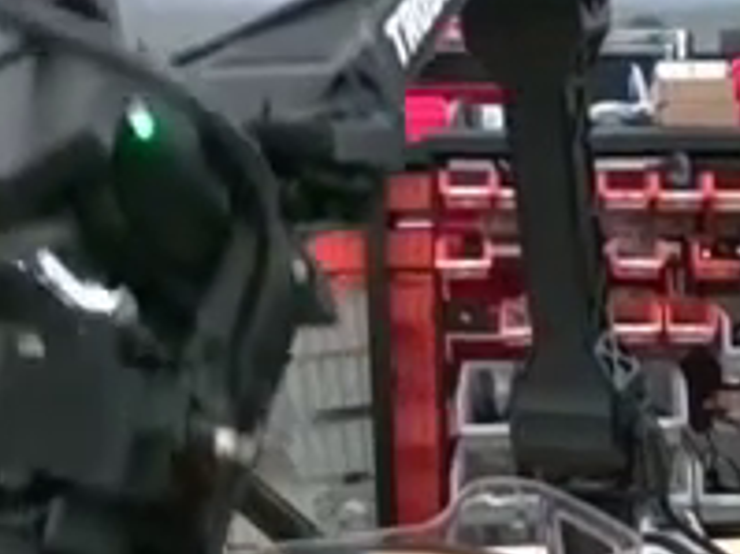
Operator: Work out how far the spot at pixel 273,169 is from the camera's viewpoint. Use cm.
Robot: ~40.4 centimetres
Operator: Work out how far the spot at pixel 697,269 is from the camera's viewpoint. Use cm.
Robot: ~241.6 centimetres
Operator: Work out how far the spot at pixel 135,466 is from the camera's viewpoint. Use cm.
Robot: ~33.3 centimetres
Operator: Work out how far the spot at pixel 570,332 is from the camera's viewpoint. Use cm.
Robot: ~68.4 centimetres
